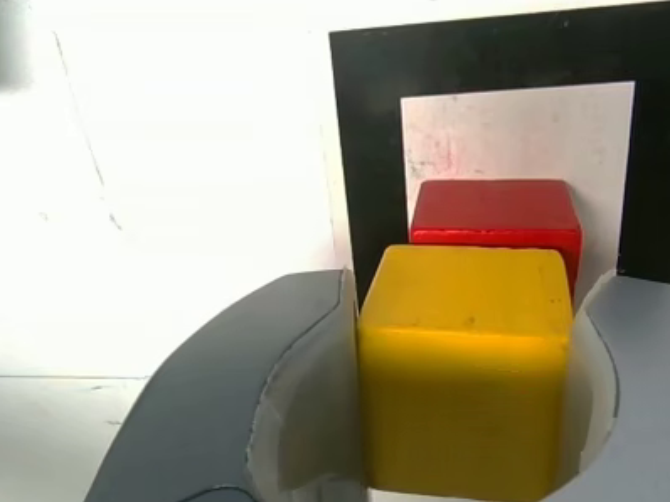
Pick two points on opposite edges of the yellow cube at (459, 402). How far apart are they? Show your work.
Physical size ~ 5.3 cm
Endpoints: (455, 497), (468, 247)
Apparent size = sqrt((468 - 455)**2 + (497 - 247)**2) = 250 px
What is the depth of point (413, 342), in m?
0.117
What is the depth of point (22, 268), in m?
0.227
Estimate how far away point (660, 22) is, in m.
0.162
